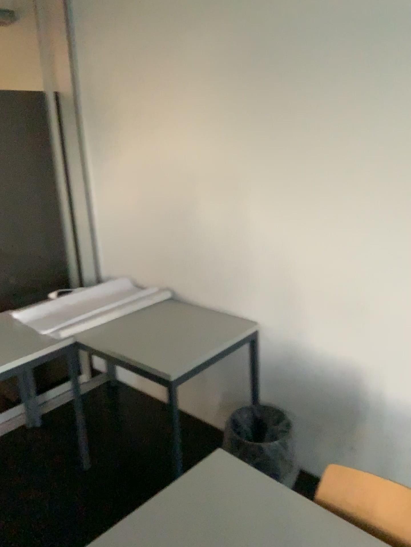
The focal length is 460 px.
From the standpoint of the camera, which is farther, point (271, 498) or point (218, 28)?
point (218, 28)

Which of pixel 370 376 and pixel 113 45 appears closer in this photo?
pixel 370 376

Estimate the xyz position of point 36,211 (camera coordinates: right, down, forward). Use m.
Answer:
(-1.03, -0.34, 2.83)

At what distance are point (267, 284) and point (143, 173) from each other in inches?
37.1

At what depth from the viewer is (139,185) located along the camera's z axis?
2547 millimetres

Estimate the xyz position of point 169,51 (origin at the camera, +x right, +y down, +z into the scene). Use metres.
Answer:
(-0.17, -1.02, 2.17)

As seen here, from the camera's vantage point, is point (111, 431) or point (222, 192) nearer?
point (222, 192)

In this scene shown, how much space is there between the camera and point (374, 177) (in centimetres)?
167

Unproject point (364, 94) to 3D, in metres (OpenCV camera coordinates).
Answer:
(0.56, -0.61, 1.62)

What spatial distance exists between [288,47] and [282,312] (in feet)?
3.62

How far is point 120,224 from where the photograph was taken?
274cm

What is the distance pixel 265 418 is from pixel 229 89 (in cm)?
154

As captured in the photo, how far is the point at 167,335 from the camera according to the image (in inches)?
82.4

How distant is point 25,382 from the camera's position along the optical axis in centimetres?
258

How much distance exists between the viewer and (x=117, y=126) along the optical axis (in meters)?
2.55

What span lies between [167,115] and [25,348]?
1297 millimetres

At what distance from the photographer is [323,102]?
173 cm

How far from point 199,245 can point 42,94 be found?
4.65 ft

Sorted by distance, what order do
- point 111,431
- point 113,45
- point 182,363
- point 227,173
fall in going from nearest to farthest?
point 182,363 → point 227,173 → point 113,45 → point 111,431

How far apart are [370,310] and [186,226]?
102 cm

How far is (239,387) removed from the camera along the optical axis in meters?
2.41

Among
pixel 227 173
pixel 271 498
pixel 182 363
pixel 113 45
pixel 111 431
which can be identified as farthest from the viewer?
pixel 111 431

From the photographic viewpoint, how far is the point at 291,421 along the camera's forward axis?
7.27ft
